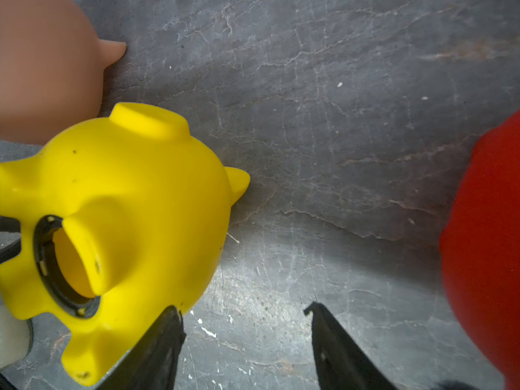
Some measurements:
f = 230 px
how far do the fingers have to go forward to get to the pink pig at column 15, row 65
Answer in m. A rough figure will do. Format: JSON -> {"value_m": 0.09}
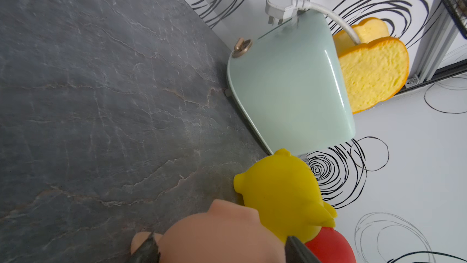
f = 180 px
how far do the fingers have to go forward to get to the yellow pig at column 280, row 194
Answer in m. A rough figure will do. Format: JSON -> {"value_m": 0.10}
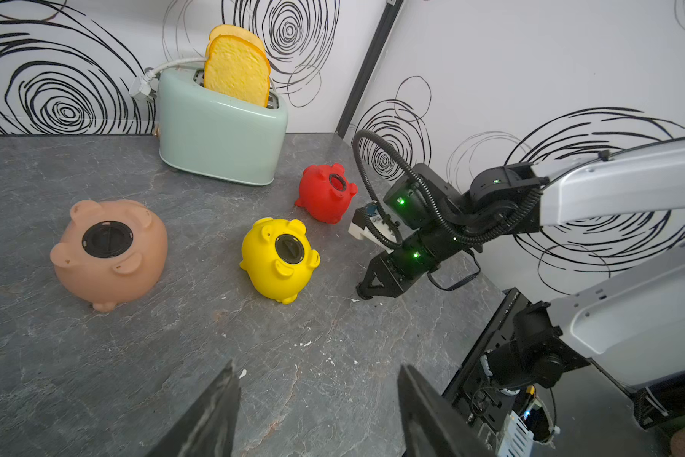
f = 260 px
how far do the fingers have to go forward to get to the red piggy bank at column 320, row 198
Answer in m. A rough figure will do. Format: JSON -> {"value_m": 0.42}
